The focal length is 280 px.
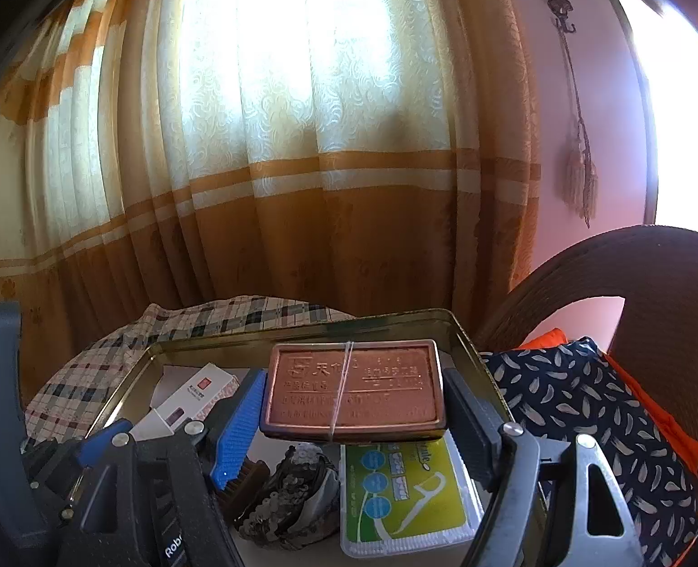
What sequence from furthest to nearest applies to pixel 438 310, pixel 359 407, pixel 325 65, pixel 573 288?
pixel 325 65, pixel 573 288, pixel 438 310, pixel 359 407

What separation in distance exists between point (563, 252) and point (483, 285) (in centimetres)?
15.1

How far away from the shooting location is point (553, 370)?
26.7cm

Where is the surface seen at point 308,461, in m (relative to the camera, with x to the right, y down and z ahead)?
(-0.022, 0.095, 0.126)

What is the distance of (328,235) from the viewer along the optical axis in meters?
0.52

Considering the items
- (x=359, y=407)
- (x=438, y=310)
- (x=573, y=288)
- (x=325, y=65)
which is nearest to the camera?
(x=359, y=407)

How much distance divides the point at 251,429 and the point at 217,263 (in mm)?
542

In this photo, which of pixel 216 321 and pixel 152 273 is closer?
pixel 216 321

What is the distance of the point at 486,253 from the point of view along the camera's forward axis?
0.40 m

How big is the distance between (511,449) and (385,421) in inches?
1.81

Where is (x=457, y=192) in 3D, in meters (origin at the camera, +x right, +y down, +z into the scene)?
(0.164, -0.140, 0.387)

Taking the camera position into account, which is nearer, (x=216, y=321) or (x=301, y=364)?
(x=301, y=364)

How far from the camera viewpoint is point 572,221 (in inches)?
18.06

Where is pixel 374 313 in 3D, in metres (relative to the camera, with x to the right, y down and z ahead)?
(0.050, 0.060, 0.547)

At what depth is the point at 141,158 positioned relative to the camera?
481 mm

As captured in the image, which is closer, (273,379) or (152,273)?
(273,379)

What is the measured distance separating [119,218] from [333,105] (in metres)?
0.65

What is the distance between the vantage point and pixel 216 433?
67 mm

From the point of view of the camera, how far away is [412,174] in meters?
0.46

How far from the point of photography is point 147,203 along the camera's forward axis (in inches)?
20.82

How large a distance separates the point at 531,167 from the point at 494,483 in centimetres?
48.6

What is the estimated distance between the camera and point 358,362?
107mm

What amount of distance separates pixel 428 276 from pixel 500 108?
31.5 centimetres
